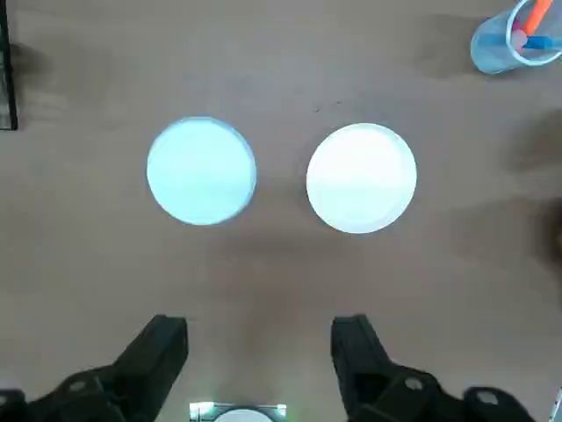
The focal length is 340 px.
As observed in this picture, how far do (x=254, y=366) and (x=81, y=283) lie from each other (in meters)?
0.36

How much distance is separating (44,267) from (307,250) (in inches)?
18.75

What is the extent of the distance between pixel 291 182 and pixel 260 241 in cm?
11.8

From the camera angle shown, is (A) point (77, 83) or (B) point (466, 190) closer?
(A) point (77, 83)

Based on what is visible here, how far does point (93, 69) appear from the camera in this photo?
52.6 cm

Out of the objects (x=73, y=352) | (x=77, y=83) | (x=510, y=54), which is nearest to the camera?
(x=510, y=54)

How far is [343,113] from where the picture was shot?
55.3 centimetres

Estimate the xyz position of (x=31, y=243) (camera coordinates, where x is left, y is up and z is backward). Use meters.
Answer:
(0.447, -0.050, -0.595)

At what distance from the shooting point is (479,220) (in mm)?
606

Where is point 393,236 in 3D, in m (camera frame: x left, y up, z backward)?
(-0.197, -0.038, -0.609)

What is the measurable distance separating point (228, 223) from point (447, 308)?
1.468 feet

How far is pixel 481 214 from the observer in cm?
60.4

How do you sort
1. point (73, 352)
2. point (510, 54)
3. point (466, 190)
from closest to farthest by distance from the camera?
point (510, 54) → point (466, 190) → point (73, 352)

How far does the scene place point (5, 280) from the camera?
612 millimetres

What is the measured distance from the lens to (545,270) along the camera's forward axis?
25.07 inches

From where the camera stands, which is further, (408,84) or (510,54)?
(408,84)

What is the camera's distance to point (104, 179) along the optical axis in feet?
1.87

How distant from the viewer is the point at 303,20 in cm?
51.6

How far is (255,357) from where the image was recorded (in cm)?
66.8

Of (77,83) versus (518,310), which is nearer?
(77,83)

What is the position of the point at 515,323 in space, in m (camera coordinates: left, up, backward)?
(-0.458, -0.216, -0.667)

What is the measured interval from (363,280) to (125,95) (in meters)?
0.52

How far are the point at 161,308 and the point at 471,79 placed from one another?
669 mm
